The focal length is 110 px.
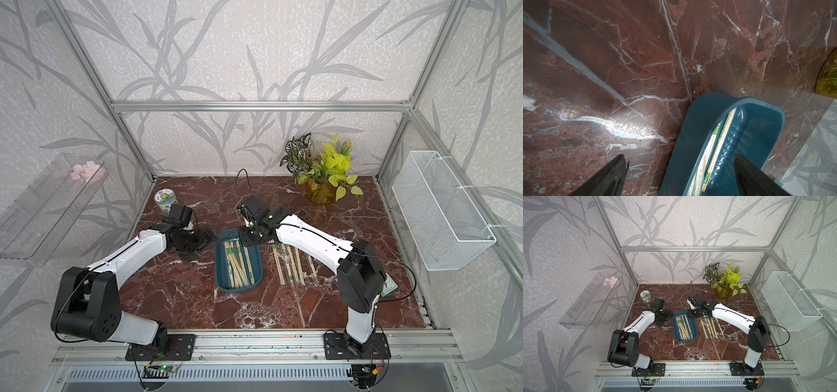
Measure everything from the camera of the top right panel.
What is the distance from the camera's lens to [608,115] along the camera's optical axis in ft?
0.407

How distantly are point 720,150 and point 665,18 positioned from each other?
238mm

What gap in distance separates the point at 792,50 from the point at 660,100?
30.7cm

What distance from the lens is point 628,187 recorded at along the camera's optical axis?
0.168 m

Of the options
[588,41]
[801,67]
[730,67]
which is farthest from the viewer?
[801,67]

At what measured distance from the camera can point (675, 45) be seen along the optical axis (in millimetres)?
132

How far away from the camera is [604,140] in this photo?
13.1cm

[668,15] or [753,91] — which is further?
[753,91]

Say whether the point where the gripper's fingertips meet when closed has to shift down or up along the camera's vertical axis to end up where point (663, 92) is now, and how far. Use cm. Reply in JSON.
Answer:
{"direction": "up", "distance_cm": 5.6}

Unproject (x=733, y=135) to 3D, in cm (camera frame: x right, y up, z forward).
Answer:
(11.4, -7.6, 23.4)

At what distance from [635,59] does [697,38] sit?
0.079 m

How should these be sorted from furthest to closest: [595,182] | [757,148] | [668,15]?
[757,148] > [668,15] > [595,182]

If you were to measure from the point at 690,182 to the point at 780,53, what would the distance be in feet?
0.919

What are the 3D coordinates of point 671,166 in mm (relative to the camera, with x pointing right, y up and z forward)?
(-11, -95, 164)

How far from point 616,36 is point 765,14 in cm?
21.9

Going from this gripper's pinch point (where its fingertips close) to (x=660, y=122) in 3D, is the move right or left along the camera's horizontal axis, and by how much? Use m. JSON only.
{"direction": "left", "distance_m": 0.026}

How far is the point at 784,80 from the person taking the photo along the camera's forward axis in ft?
0.870

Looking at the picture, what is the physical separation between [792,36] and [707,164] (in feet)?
0.988

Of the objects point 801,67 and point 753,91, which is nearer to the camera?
point 753,91

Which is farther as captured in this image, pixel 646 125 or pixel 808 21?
pixel 808 21

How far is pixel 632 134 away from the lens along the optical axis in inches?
5.65

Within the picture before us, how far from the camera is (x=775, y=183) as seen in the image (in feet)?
0.205

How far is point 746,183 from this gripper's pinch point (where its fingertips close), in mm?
51

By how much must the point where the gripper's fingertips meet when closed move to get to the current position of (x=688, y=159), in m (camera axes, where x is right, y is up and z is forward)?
(0.011, -0.020, 0.038)

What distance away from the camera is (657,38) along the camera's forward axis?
0.396 feet

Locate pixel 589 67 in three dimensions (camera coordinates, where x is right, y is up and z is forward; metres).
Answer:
(-0.085, 0.026, 0.104)

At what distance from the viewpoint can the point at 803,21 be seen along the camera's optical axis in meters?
0.223
